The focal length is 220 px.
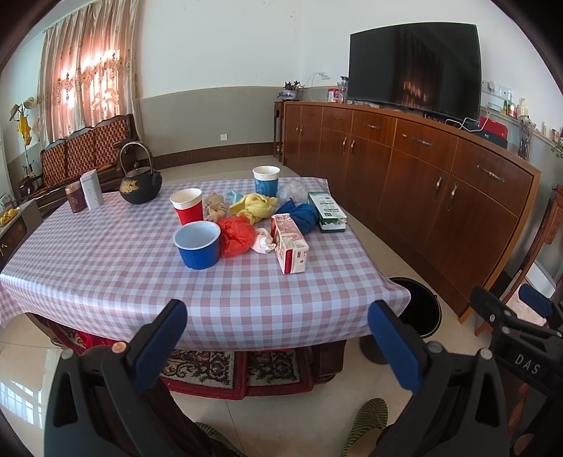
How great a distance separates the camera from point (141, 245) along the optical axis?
0.399 metres

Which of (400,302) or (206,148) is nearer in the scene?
(400,302)

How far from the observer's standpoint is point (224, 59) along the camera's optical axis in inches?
75.01

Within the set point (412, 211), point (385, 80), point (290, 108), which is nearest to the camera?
point (412, 211)

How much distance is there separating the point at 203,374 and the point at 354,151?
143.3 cm

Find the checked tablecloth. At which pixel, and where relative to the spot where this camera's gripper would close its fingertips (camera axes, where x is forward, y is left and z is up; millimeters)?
(105, 267), offset (206, 345, -22)

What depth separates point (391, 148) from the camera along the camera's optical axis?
0.970 meters

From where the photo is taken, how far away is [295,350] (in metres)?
0.577

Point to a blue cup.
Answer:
(198,245)

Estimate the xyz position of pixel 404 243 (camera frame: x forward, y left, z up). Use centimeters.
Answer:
(104.2, -71.8, -1.9)

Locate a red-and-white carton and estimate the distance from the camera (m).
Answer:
(289, 245), 0.320 m

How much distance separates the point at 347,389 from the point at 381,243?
90.3 cm

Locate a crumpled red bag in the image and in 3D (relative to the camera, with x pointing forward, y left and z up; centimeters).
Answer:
[236,236], at (35.9, 6.4, 0.6)

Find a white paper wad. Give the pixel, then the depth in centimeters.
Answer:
(263, 241), 36.0 centimeters

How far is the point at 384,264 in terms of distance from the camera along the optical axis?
1.043 meters

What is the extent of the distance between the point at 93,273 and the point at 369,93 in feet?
6.173

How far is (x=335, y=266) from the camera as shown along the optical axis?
35.7cm

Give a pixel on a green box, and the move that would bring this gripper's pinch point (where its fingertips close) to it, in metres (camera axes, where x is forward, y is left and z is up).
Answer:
(326,211), offset (0.311, -0.108, 0.093)

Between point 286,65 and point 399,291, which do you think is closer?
point 399,291

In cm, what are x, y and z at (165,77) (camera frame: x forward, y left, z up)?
(180.4, 132.7, 197.3)

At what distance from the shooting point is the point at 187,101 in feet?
6.856

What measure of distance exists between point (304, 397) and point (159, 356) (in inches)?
25.63

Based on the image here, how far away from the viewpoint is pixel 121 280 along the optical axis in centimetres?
31.2
